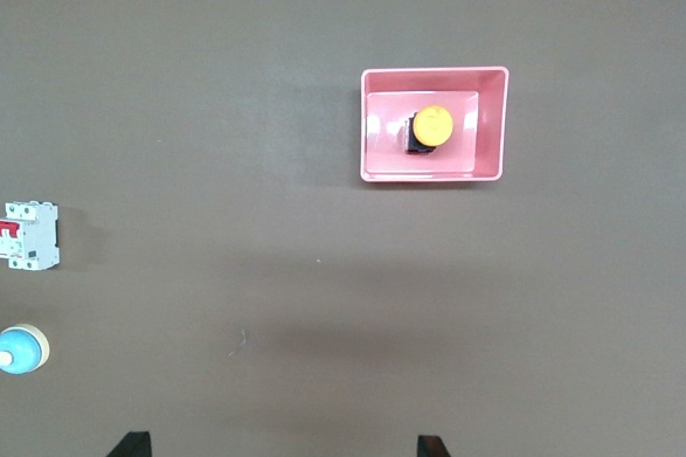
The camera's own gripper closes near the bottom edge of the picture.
the yellow cap left-right relation to gripper: right
end-effector offset to the pink box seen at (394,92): 4 inches to the right, 9 inches up, 15 inches forward
fingertip plane to the yellow cap: 12 inches
